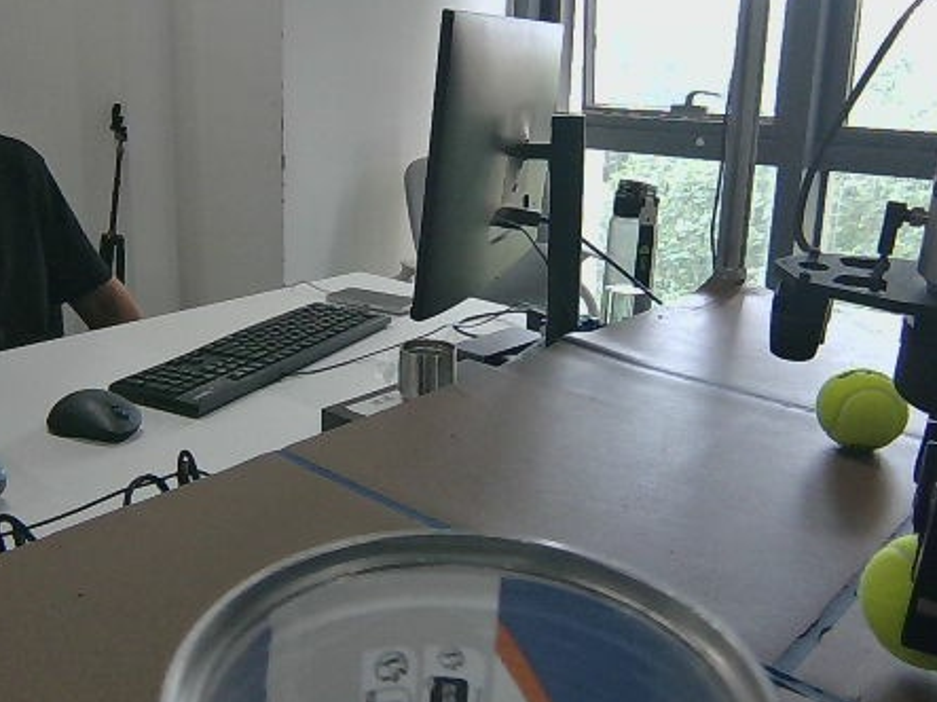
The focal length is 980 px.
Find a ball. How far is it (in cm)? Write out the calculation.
Position in the image: (859, 407)
Endpoints: (838, 375), (884, 445)
Apparent size = sqrt((884 - 838)^2 + (445 - 375)^2) = 84 px
True size: about 6.4 cm
Distance = focal length * true size / apparent size = 980 * 6.4 / 84 = 74.7 cm
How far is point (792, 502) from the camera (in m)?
0.70
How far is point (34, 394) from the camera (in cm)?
116.7
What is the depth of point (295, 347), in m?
1.30
